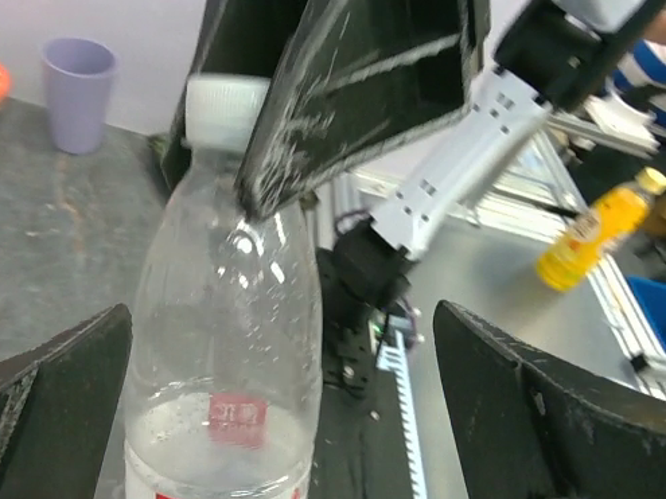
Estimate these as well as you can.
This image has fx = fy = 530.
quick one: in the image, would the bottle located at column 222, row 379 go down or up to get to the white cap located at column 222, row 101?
up
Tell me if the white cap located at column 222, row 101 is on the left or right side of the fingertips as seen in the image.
left
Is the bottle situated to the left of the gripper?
yes
